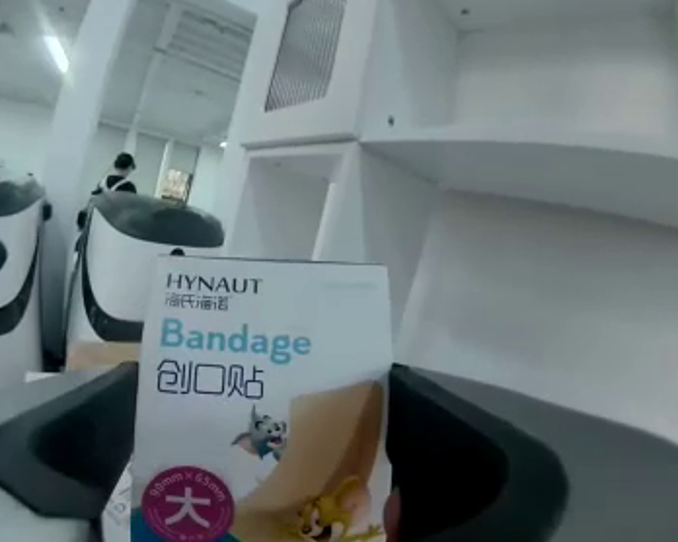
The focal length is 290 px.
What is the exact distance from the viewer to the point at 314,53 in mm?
380

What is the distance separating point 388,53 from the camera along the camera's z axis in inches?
13.18

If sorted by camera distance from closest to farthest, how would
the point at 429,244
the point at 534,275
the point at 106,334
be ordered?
1. the point at 534,275
2. the point at 429,244
3. the point at 106,334

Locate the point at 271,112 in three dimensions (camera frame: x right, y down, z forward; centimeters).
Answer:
(-10.8, -27.4, 44.6)

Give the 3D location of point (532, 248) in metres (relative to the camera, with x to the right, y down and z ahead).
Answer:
(0.310, -0.026, 0.449)

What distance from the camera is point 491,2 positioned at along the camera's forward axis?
371mm

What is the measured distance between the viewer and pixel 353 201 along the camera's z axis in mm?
364

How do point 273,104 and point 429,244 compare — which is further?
point 429,244

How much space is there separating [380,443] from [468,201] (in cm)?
51.1

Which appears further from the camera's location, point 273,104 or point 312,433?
point 273,104

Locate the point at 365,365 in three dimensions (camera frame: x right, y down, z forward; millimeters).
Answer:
(9, 29, 93)

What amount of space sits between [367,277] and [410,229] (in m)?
0.383

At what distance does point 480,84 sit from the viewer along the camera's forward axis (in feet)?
1.551

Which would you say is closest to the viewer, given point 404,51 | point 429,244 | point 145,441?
point 145,441

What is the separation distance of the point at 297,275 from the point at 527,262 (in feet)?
1.573

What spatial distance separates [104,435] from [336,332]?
0.239 feet

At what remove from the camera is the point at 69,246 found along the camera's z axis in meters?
1.027

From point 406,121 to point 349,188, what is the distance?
146 millimetres

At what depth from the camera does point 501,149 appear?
0.252m

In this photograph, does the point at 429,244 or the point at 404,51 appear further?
the point at 429,244

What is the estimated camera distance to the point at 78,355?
556 mm

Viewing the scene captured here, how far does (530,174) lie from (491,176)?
0.202ft

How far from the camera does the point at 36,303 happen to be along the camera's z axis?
2.311 ft
